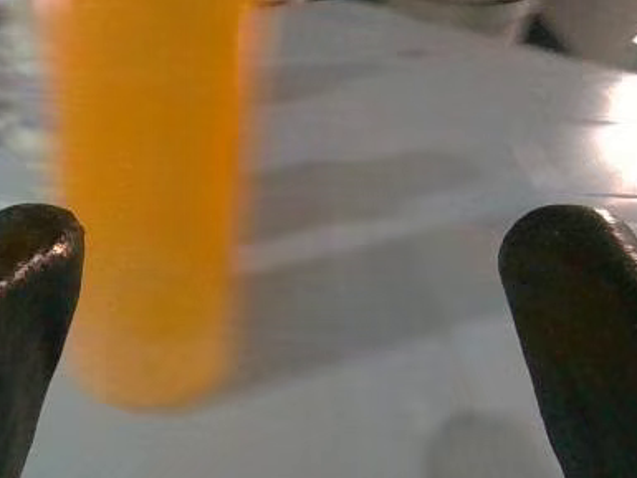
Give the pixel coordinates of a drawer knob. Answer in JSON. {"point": null}
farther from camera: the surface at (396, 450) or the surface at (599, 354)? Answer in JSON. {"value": "surface at (396, 450)"}
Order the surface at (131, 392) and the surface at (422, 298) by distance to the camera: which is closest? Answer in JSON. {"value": "surface at (131, 392)"}
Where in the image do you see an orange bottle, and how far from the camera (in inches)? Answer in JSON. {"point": [146, 103], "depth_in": 5.4}
